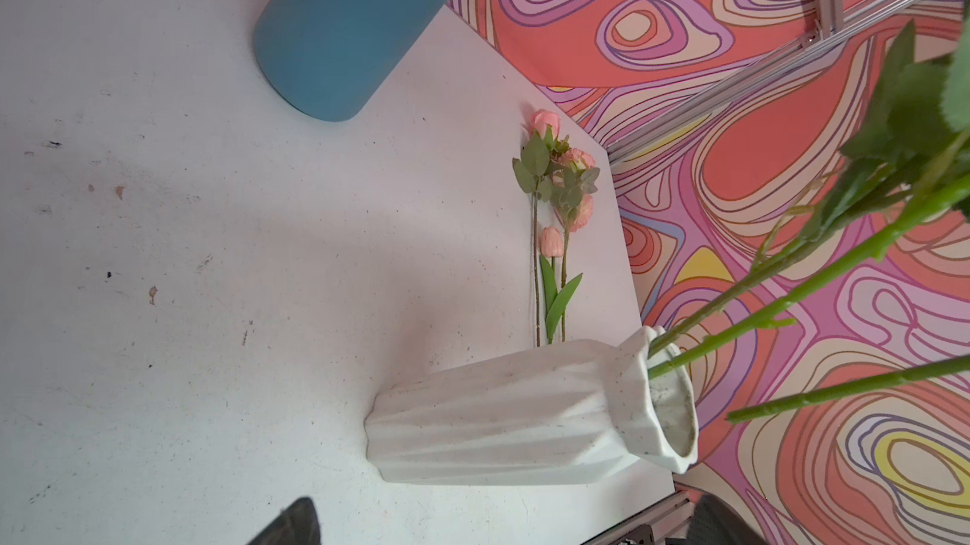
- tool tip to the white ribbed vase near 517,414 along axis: 11.0 cm
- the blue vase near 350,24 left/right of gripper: left
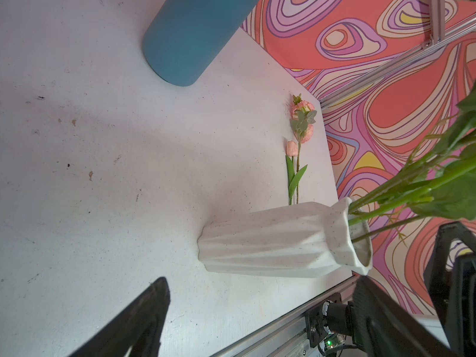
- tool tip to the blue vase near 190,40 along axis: 27.7 cm
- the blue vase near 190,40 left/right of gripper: left
